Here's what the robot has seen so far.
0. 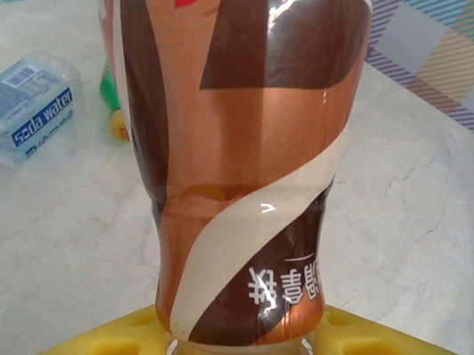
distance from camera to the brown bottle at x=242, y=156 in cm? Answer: 6.0
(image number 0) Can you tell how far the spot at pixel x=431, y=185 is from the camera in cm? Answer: 43.1
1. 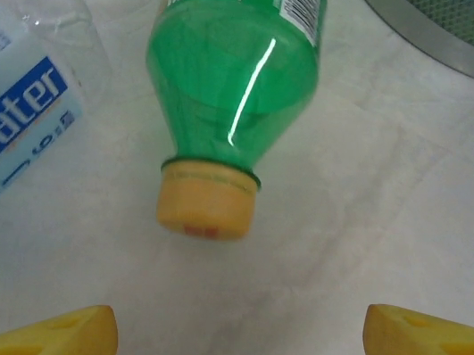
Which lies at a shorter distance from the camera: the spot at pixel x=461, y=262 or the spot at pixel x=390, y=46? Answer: spot at pixel x=461, y=262
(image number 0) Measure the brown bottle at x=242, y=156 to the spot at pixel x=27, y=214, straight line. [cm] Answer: 30.0
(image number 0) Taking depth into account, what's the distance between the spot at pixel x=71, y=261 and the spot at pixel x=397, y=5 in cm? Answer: 61.5
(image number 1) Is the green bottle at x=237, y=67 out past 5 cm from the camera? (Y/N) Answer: Y.
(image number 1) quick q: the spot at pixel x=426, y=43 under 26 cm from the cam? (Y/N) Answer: Y.
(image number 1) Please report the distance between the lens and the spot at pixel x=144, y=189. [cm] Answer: 14.2
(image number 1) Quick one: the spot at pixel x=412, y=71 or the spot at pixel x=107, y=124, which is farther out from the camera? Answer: spot at pixel x=412, y=71
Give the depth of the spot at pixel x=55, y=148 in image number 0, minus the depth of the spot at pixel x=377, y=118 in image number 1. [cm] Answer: 17.7
